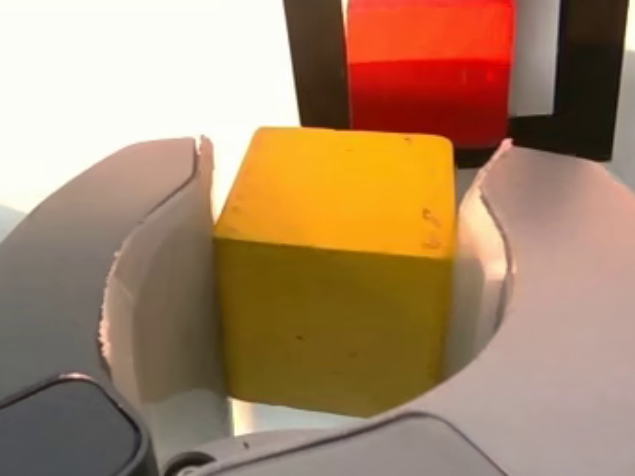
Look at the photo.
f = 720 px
Give me the depth of the spot at (52, 386).
1) 14.9 cm
2) 7.2 cm
2) 7.2 cm
what depth is the spot at (552, 45) at
1) 33.6 cm
2) 51.0 cm
3) 22.1 cm
3) 22.1 cm
Looking at this photo, is the spot at (69, 85) farther from the camera than the spot at (482, 109)?
1) No
2) Yes
2) Yes
